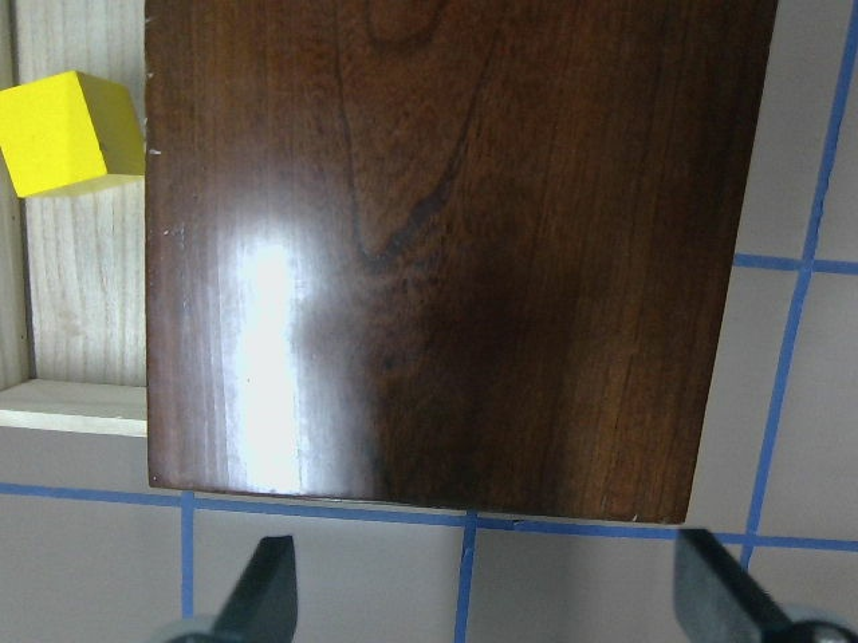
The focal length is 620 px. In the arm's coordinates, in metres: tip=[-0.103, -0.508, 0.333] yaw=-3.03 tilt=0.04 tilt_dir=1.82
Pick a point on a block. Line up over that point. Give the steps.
Block: pixel (70, 130)
Spot straight below the gripper: (459, 405)
Offset right in the picture ≈ -0.185 m
Offset up in the picture ≈ 0.132 m
Picture right, in the arm's axes = (cos(yaw), sin(yaw)) = (cos(-3.03), sin(-3.03)) = (-0.994, -0.111)
Picture up, in the arm's axes = (-sin(yaw), cos(yaw)) = (0.111, -0.994)
Move = offset right · picture right + offset up · picture up = -0.185 · (-0.994, -0.111) + 0.132 · (0.111, -0.994) = (0.199, -0.111) m
Target = tip + move = (-0.103, -0.508) + (0.199, -0.111) = (0.096, -0.619) m
Length of the move = √(0.199² + (-0.111)²) = 0.228 m
Lined up to begin with (within 0.02 m)? 0.228 ≥ 0.02, so no
